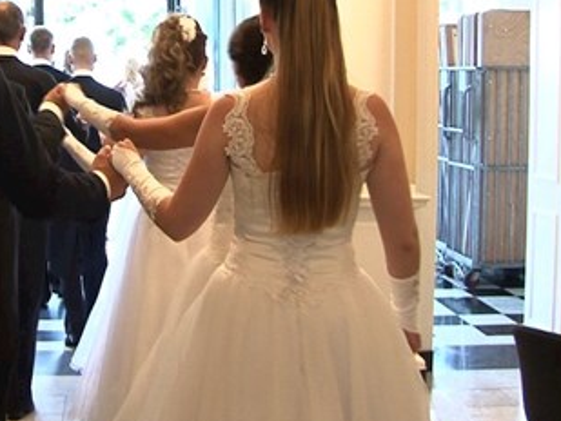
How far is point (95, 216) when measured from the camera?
7.91ft

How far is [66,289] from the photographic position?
6.11 m

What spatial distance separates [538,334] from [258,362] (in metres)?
1.06

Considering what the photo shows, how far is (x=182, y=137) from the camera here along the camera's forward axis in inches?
146

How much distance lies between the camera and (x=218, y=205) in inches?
131

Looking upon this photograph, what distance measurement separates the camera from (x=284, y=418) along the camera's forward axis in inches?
99.4

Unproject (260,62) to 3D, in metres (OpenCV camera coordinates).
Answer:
(-0.07, -0.49, 3.66)

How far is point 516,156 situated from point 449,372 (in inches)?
112

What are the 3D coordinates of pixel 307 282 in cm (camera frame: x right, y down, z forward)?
(6, 17, 261)

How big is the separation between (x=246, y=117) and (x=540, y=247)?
4.10 meters

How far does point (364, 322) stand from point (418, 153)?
3355 millimetres

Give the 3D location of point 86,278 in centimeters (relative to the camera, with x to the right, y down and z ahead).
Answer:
(-112, 40, 632)

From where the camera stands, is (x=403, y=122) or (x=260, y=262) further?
(x=403, y=122)

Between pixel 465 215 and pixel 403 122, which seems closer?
pixel 403 122

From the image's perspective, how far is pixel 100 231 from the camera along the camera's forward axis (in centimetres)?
620

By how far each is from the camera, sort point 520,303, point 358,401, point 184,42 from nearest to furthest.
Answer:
1. point 358,401
2. point 184,42
3. point 520,303

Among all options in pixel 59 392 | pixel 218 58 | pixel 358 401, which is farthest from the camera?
pixel 218 58

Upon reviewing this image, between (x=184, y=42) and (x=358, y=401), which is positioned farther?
(x=184, y=42)

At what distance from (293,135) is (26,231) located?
2394 millimetres

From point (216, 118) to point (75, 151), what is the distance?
75 cm

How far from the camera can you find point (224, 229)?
3.37 m

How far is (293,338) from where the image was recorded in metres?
2.57

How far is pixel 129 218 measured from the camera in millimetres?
4555
